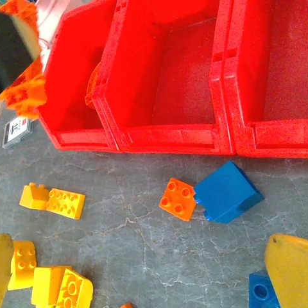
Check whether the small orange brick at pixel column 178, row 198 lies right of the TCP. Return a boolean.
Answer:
true
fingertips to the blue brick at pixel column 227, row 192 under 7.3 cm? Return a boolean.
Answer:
false
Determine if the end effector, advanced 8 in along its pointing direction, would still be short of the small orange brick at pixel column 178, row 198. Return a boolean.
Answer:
false
